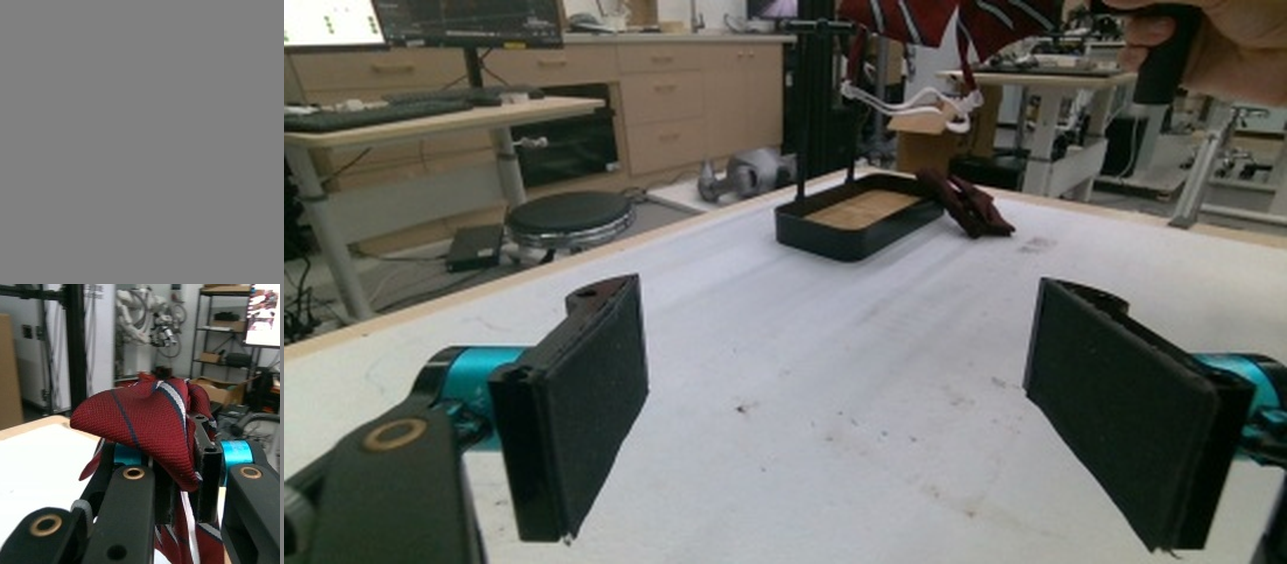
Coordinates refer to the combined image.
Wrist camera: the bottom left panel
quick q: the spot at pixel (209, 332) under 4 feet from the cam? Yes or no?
No
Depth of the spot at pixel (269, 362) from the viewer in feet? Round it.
9 feet
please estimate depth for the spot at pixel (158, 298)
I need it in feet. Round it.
10 feet
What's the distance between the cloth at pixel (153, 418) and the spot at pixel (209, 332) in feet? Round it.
11 feet
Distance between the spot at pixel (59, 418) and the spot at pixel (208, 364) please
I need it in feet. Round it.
9 feet
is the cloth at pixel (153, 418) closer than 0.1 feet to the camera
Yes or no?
No
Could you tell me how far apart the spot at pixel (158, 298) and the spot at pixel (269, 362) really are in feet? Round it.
5 feet
